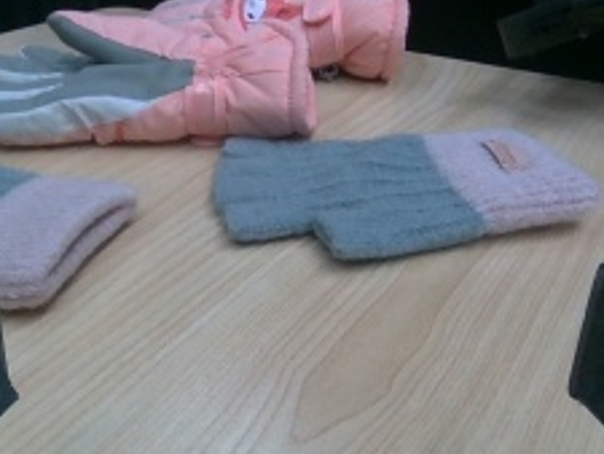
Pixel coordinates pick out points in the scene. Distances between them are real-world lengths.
[request] How far does pixel x=420, y=175 sit from pixel x=20, y=444? No need to be exact.
[reply] Between pixel x=20, y=444 and pixel x=420, y=175, the distance is 8 inches.
[request] Which is the closer of the two, pixel x=420, y=175 or pixel x=89, y=44?
[reply] Of pixel x=89, y=44 and pixel x=420, y=175, the one nearer the lens is pixel x=420, y=175.
[request] Estimate the camera's range to pixel x=452, y=205. No need to be exact.
[reply] From the viewpoint of this photo, pixel x=452, y=205 is 10 inches away.
[request] From the camera, how far is pixel x=146, y=339? No need to be exact.
[reply] The z-distance from the camera to pixel x=146, y=339 is 7 inches.
[request] What's the camera's distance to pixel x=100, y=393? No need to be exact.
[reply] Pixel x=100, y=393 lies at roughly 7 inches from the camera.
[request] Depth to pixel x=492, y=154, please. No need to be exact.
[reply] Pixel x=492, y=154 is at a depth of 11 inches.
[request] Quick one: depth of pixel x=20, y=444? No need to be exact.
[reply] The camera sees pixel x=20, y=444 at a depth of 6 inches.
